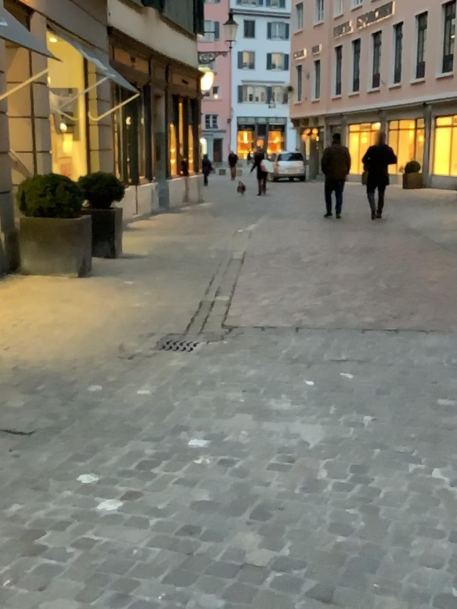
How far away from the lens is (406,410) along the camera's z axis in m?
4.31

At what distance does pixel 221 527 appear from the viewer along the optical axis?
2.99 metres

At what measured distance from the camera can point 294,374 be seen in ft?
16.2

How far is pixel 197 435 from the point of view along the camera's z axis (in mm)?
3937

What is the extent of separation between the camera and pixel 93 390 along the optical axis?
15.1 ft

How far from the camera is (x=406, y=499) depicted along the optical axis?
324cm

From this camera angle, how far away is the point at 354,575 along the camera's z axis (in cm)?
266

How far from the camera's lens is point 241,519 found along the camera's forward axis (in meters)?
3.05
